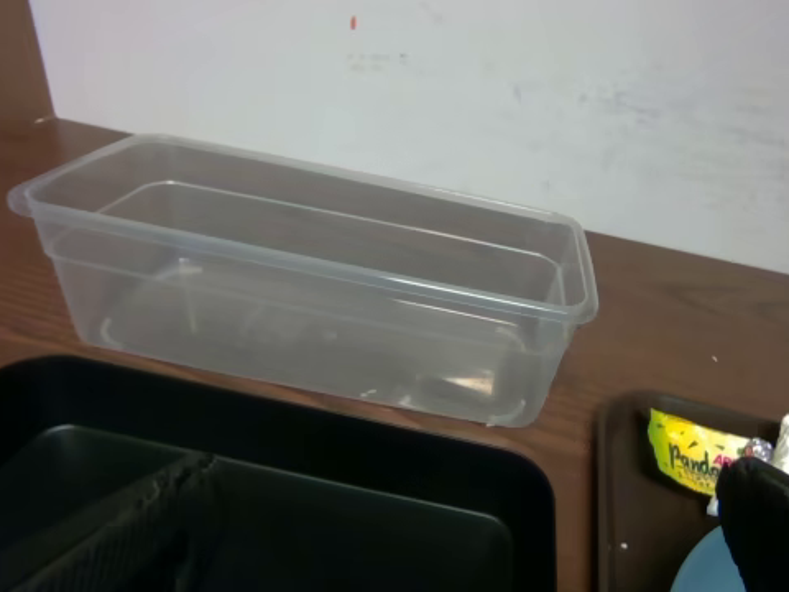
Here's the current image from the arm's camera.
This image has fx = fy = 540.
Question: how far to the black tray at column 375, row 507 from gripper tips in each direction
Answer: Left 4.8 cm, then down 14.0 cm, then forward 12.3 cm

